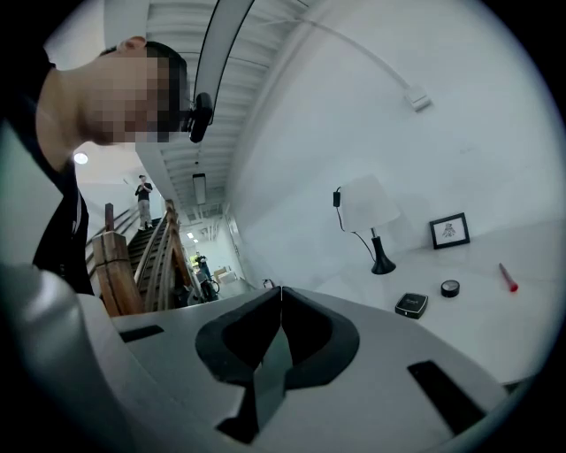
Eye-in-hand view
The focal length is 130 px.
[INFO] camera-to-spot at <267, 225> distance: 1.62 meters
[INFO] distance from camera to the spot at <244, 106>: 1.30 meters
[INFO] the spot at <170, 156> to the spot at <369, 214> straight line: 2.47 meters
